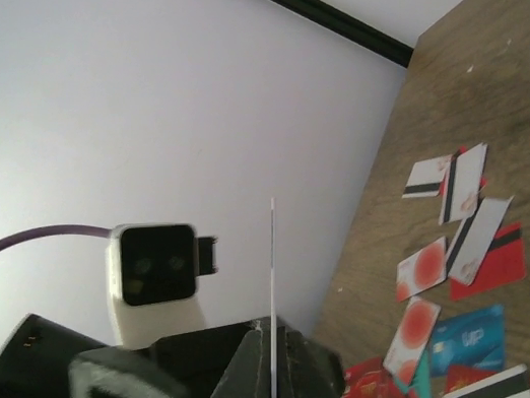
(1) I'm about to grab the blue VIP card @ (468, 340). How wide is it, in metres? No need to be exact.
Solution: Approximately 0.05 metres.
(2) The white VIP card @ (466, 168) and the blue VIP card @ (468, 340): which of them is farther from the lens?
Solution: Probably the white VIP card.
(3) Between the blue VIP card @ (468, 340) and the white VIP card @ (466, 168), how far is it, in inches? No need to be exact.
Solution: Roughly 8 inches.
